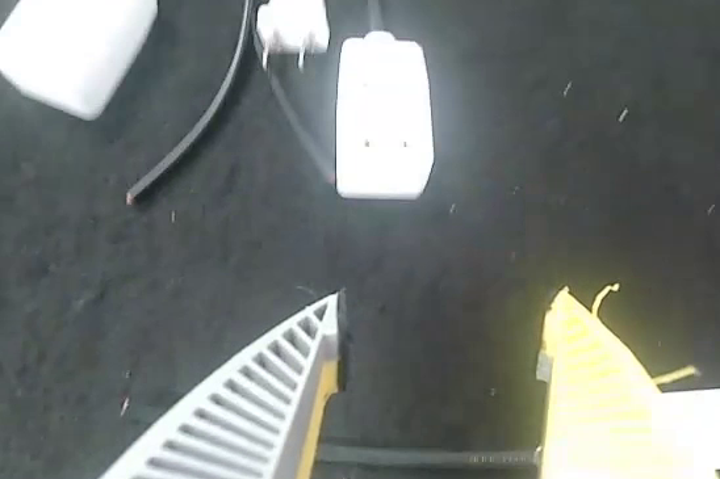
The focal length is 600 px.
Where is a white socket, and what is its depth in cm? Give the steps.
Location: (382, 118)
Endpoints: (337, 115), (431, 115)
Size in the image = 431 − 337 = 94 px
Physical size ≈ 3.0 cm
Depth = focal length × physical size ÷ size in the image = 600 × 3.0 ÷ 94 = 19.1 cm
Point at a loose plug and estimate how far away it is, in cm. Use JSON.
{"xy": [292, 20], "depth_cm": 21.0}
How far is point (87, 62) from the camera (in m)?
0.19
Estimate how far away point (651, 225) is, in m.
0.21
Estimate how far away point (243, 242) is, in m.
0.19
